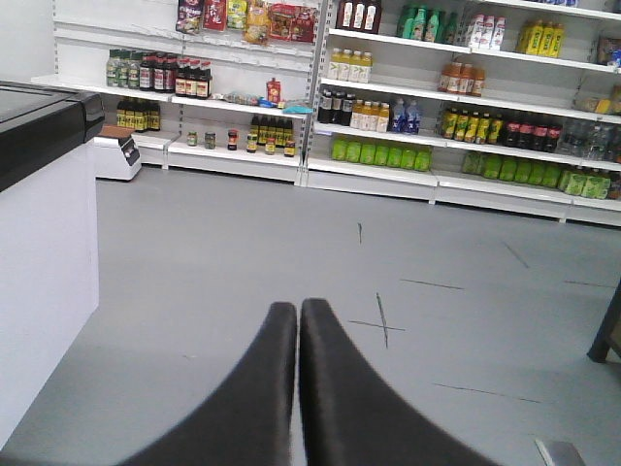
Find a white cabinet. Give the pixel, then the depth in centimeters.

(44,262), 85 cm

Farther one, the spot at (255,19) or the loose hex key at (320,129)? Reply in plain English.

I can't see the loose hex key here.

